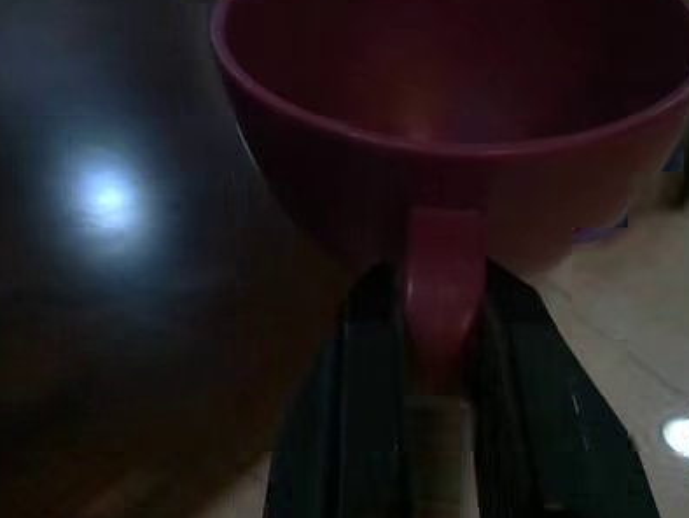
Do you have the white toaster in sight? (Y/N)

N

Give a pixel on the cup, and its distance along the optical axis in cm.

(464, 84), 17.8 cm

